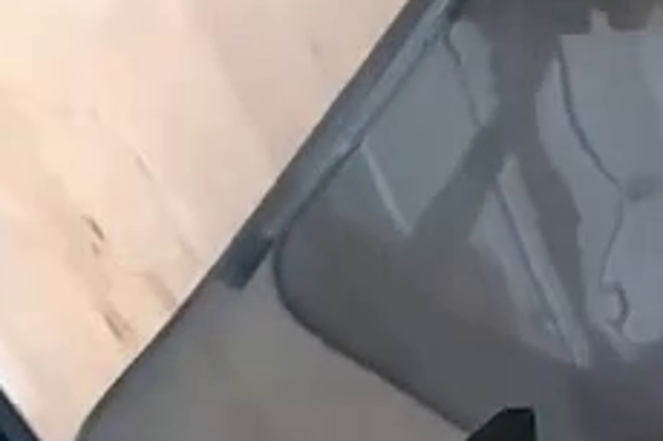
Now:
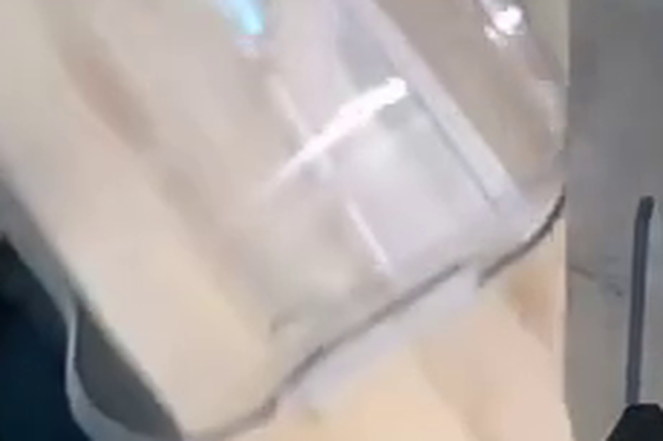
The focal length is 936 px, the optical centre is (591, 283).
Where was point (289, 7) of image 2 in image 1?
out of view
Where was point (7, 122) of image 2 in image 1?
out of view
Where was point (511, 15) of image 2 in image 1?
out of view
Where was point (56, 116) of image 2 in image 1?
out of view
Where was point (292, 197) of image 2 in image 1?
out of view
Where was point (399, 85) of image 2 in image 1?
out of view
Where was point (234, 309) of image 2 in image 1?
out of view
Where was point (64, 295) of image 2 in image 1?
out of view
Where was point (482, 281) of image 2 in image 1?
out of view
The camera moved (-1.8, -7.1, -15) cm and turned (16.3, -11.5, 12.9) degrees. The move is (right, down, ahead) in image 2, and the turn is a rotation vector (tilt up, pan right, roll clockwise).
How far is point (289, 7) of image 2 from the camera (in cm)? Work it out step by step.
Match in image 1: out of view, so can't triangulate
Depth ≈ 33.9 cm
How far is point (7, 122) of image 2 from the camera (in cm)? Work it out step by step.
Match in image 1: out of view, so can't triangulate
Depth ≈ 36.1 cm
